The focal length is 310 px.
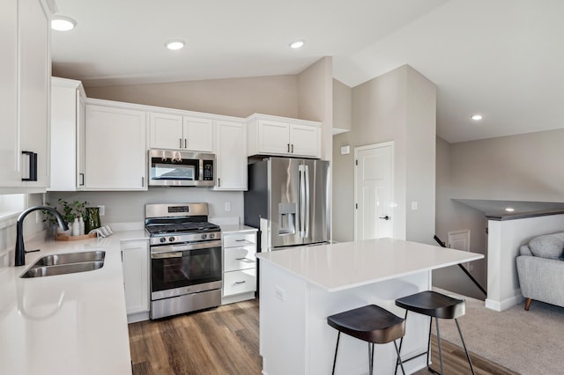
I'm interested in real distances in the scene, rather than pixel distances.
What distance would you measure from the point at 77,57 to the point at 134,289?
215 centimetres

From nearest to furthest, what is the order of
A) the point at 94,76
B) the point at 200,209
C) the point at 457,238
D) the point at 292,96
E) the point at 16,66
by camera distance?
1. the point at 16,66
2. the point at 94,76
3. the point at 200,209
4. the point at 292,96
5. the point at 457,238

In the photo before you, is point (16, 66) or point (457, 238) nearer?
point (16, 66)

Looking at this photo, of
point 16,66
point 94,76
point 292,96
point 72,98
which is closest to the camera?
point 16,66

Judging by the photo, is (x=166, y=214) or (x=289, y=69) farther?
(x=289, y=69)

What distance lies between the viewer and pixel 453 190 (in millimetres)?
6234

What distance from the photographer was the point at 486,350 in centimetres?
253

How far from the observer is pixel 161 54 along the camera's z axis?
2.86 m

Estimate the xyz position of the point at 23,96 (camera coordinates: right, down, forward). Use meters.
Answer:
(-0.93, -0.33, 1.11)

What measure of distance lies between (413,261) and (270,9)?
84.4 inches

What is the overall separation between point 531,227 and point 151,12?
4.55 meters

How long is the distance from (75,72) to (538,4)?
4.38 meters

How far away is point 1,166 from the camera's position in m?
0.91

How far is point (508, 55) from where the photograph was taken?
347 cm

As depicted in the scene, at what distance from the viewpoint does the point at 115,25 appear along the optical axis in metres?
2.18

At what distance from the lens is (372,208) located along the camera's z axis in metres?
4.76

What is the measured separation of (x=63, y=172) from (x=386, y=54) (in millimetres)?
3899

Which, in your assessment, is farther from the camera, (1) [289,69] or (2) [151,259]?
(1) [289,69]

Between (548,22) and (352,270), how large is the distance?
10.8 feet

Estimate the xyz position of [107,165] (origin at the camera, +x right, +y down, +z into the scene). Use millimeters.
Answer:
(-1739, -216, 3076)

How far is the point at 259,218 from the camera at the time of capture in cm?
364

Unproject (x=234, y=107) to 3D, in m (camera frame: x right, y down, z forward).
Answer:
(-0.63, -1.06, 4.11)

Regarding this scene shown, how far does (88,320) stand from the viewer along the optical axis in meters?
1.08
